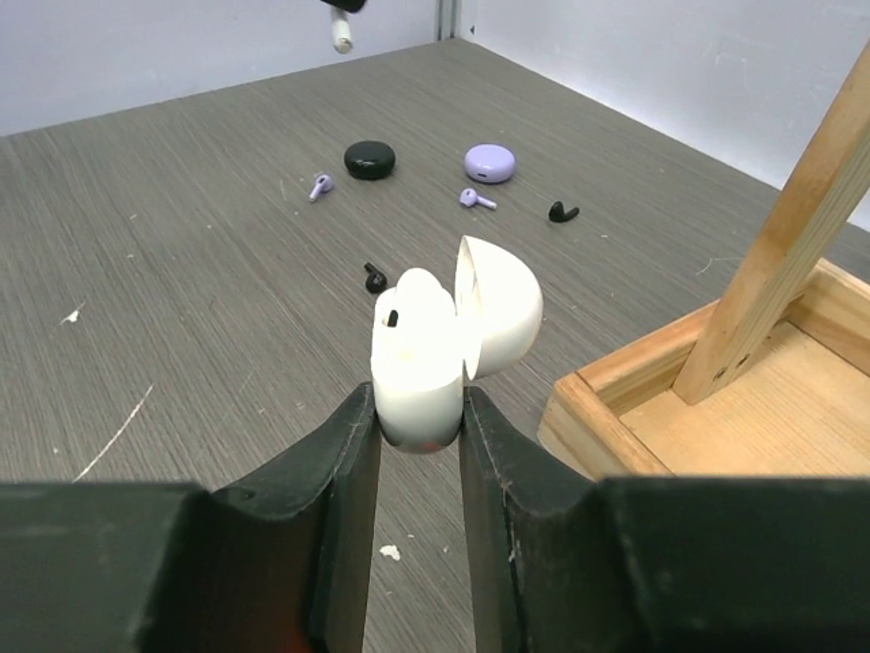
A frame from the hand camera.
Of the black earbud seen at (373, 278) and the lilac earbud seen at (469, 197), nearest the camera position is the black earbud.
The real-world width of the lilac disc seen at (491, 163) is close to 1.8 in.
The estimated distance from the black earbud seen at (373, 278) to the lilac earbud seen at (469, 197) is 5.3 in.
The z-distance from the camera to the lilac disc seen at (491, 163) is 19.5 in.
